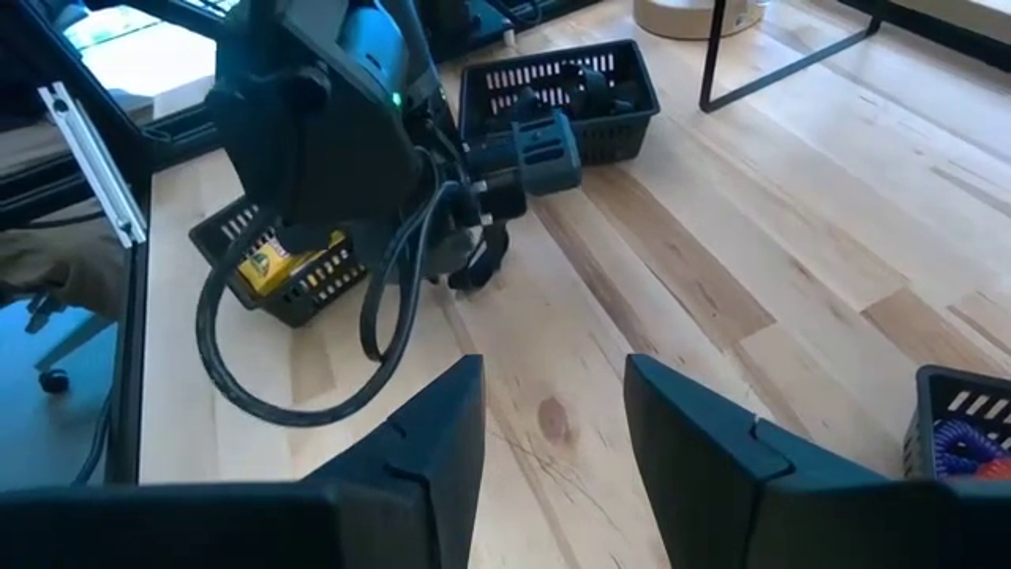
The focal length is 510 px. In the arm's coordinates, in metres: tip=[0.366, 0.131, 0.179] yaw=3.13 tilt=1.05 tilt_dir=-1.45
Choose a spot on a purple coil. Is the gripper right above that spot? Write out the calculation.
Purple coil: pixel (964, 448)
Spot straight below the gripper: (624, 554)
Error right in the image ≈ 0.160 m
Error up in the image ≈ 0.033 m
Image right, in the arm's axes = (cos(yaw), sin(yaw)) = (cos(3.13), sin(3.13)) = (-1.000, 0.012)
Image up, in the arm's axes = (-sin(yaw), cos(yaw)) = (-0.012, -1.000)
Move = error right · image right + error up · image up = 0.160 · (-1.000, 0.012) + 0.033 · (-0.012, -1.000) = (-0.160, -0.031) m
Target = tip + move = (0.366, 0.131) + (-0.160, -0.031) = (0.206, 0.100) m
Distance to move = √((-0.160)² + (-0.031)²) = 0.163 m
Lined up (within 0.02 m)? 0.163 ≥ 0.02, so no
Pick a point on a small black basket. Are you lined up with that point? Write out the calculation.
Small black basket: pixel (964, 395)
Spot straight below the gripper: (624, 554)
Error right in the image ≈ 0.162 m
Error up in the image ≈ 0.051 m
Image right, in the arm's axes = (cos(yaw), sin(yaw)) = (cos(3.13), sin(3.13)) = (-1.000, 0.012)
Image up, in the arm's axes = (-sin(yaw), cos(yaw)) = (-0.012, -1.000)
Move = error right · image right + error up · image up = 0.162 · (-1.000, 0.012) + 0.051 · (-0.012, -1.000) = (-0.163, -0.049) m
Target = tip + move = (0.366, 0.131) + (-0.163, -0.049) = (0.203, 0.082) m
Distance to move = √((-0.163)² + (-0.049)²) = 0.170 m
Lined up (within 0.02 m)? 0.170 ≥ 0.02, so no
